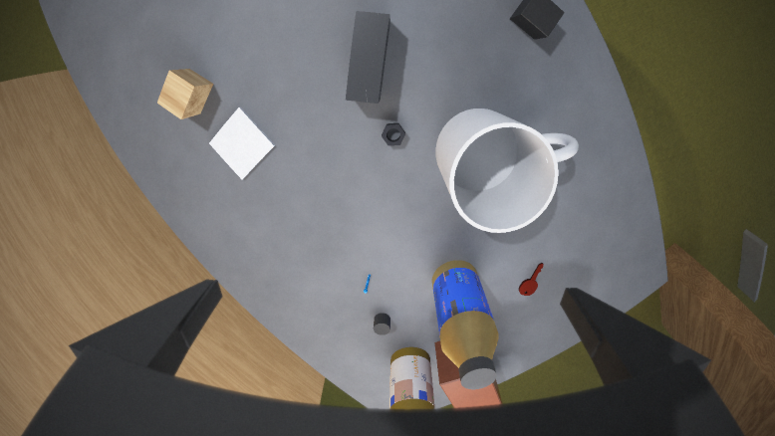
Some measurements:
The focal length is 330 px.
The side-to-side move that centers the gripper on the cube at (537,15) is 5 inches to the right.
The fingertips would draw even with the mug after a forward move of 9 inches.
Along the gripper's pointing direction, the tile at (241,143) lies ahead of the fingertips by 9 inches.
